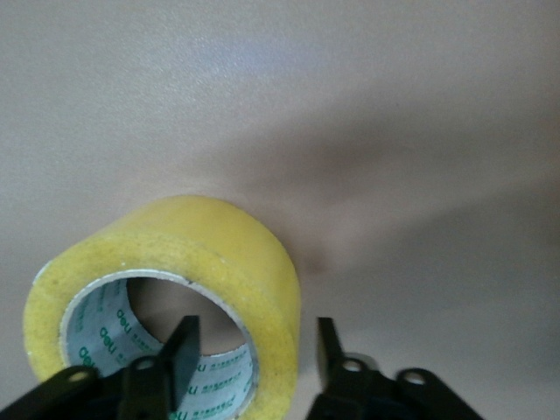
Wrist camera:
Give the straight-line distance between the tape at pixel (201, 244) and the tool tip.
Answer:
approx 2.7 in
